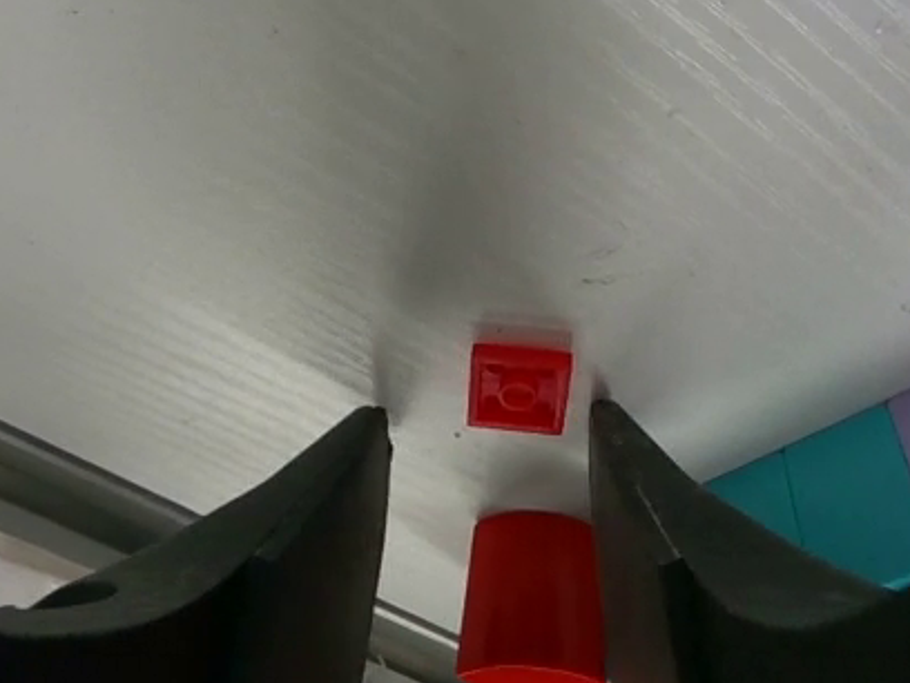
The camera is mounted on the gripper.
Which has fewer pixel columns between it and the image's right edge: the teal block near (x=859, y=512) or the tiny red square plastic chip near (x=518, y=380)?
the teal block
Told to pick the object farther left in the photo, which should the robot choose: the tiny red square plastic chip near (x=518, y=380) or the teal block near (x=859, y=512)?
the tiny red square plastic chip
